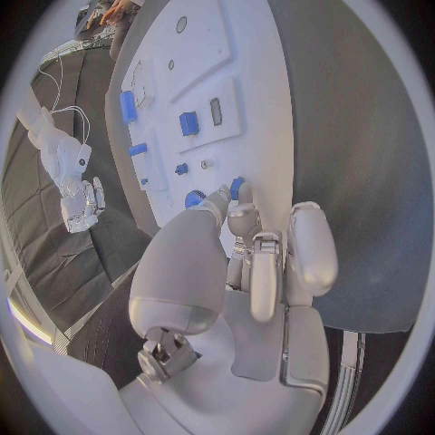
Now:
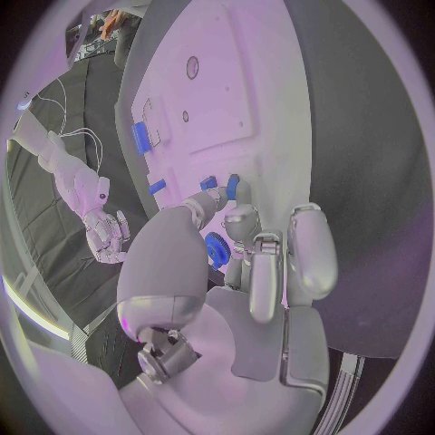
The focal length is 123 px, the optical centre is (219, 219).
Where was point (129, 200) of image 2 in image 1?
[113, 196]
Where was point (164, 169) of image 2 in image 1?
[147, 132]
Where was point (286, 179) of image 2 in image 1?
[265, 92]
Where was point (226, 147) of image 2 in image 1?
[206, 81]
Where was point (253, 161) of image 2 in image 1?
[231, 80]
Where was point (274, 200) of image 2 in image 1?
[255, 118]
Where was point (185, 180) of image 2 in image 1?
[166, 136]
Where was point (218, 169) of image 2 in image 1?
[198, 102]
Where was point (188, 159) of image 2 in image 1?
[170, 110]
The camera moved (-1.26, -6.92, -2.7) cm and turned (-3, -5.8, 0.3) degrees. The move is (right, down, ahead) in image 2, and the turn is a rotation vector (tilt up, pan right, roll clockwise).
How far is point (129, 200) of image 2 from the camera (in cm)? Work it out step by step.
In image 1: (113, 196)
Lens distortion: too large to triangulate
Depth by eye ≈ 94.8 cm
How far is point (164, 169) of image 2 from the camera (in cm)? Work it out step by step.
In image 1: (147, 132)
Lens distortion: too large to triangulate
Depth by eye ≈ 23.3 cm
